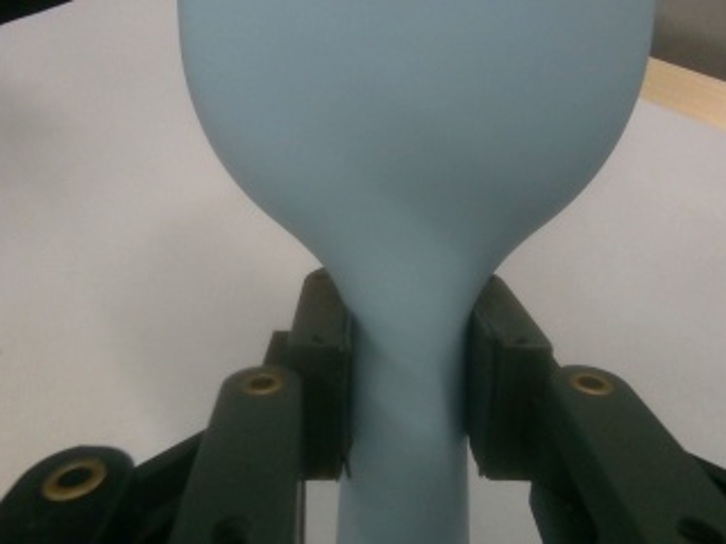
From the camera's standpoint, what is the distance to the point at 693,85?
1.187 feet

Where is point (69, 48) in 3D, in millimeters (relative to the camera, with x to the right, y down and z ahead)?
(-234, -178, 387)

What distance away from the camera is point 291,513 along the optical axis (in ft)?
0.16

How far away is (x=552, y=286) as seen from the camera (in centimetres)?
21.8

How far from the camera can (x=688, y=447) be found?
170mm

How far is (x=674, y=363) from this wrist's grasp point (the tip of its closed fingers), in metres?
0.14

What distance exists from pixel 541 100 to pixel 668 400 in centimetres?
16.0

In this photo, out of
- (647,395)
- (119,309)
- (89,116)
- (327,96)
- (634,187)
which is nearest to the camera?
(327,96)

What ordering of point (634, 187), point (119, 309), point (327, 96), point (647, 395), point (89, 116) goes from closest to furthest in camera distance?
point (327, 96) < point (647, 395) < point (119, 309) < point (634, 187) < point (89, 116)

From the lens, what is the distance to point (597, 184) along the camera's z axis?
0.853 feet

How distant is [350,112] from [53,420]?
0.610ft

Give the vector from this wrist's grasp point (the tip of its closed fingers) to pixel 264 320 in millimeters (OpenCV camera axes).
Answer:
(-50, 15, 101)

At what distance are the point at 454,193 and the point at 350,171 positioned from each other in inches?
0.63

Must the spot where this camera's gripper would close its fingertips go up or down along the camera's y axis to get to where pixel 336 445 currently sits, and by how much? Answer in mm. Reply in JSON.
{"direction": "down", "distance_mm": 20}

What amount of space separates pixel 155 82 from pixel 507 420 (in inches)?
14.07

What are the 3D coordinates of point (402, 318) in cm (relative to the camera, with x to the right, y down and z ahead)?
(0.7, 0.8, 8.3)

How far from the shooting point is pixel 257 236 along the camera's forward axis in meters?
0.25

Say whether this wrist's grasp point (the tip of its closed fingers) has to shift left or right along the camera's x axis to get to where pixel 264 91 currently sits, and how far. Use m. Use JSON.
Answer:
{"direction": "left", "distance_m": 0.021}

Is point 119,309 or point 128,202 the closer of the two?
point 119,309

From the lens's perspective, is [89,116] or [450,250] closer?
[450,250]

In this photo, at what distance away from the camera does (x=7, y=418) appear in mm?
189

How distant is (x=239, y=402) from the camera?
0.213ft

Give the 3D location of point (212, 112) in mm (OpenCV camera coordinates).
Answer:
(-23, -24, 74)

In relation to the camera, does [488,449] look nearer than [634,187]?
Yes

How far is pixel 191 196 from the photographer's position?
0.877ft
